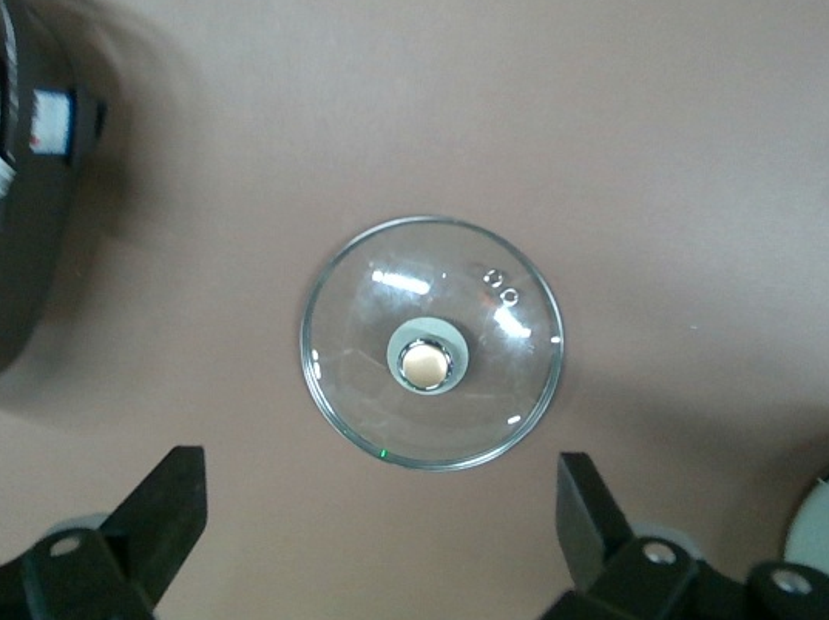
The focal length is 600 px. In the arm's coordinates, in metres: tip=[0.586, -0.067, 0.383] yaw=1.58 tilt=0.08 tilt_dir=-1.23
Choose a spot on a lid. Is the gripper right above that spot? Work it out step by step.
Lid: at (433, 341)
Where the gripper would land: (440, 278)
Error right in the image ~ -0.005 m
Error up in the image ~ -0.048 m
Image right, in the arm's axes = (cos(yaw), sin(yaw)) = (cos(1.58), sin(1.58)) = (-0.009, 1.000)
Image up, in the arm's axes = (-sin(yaw), cos(yaw)) = (-1.000, -0.009)
Move = error right * image right + error up * image up = -0.005 * (-0.009, 1.000) + (-0.048) * (-1.000, -0.009) = (0.048, -0.005) m
New position = tip + move = (0.586, -0.067) + (0.048, -0.005) = (0.634, -0.072) m
Length of the move = sqrt(0.048**2 + (-0.005)**2) = 0.048 m
Lined up (within 0.02 m)? 0.048 >= 0.02, so no
